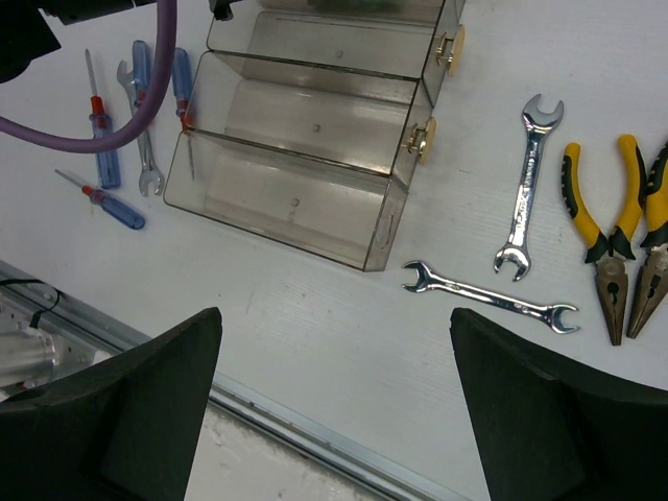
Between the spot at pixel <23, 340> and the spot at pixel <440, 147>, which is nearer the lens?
the spot at pixel <440, 147>
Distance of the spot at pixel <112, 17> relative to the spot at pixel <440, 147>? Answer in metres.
0.467 m
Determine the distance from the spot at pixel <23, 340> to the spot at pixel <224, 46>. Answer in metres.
0.433 m
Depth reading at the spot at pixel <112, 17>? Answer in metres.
0.526 m
